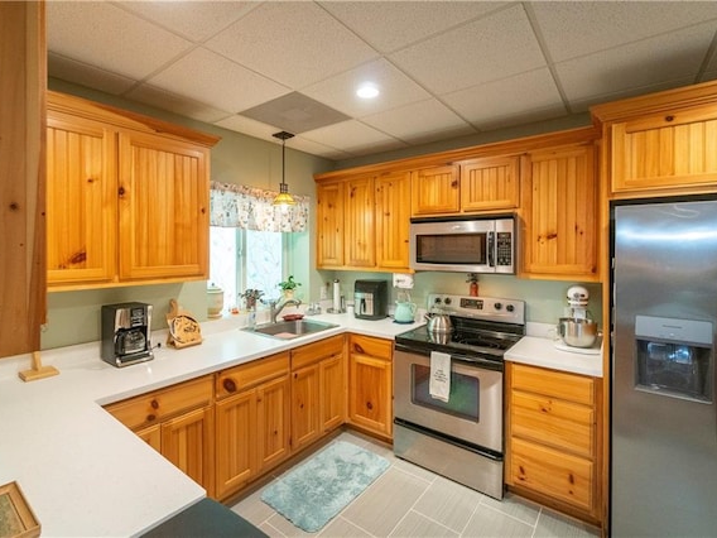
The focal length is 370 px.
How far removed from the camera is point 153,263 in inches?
81.0

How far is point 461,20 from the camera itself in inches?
59.4

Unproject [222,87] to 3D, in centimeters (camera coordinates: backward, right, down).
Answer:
(-206, -77, -102)

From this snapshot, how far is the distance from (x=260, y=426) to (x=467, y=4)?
2.42 metres

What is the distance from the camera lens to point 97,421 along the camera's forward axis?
1.35 m

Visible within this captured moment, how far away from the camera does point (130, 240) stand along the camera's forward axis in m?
1.96

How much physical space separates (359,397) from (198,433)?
134 centimetres

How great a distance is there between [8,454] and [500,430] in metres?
2.37

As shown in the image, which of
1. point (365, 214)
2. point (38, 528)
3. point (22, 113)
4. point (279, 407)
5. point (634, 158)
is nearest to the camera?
point (22, 113)

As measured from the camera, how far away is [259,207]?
3.07 meters

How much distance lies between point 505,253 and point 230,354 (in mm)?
1904

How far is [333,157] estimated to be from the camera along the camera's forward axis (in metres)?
3.71

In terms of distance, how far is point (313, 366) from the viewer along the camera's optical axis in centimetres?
271

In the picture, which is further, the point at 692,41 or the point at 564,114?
the point at 564,114

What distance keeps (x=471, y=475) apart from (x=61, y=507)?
7.32 feet

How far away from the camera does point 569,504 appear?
7.16ft

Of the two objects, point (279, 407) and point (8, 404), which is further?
point (279, 407)

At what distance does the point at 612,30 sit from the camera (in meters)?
1.59

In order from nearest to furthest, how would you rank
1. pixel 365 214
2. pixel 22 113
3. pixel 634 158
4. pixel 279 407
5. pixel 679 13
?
pixel 22 113, pixel 679 13, pixel 634 158, pixel 279 407, pixel 365 214

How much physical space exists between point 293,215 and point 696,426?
2.96 meters

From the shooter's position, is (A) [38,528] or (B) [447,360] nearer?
(A) [38,528]

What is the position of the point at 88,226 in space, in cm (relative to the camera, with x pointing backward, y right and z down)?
(-180, -135, -21)

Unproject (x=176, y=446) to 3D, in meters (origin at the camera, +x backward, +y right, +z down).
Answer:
(-1.88, -0.95, 0.92)
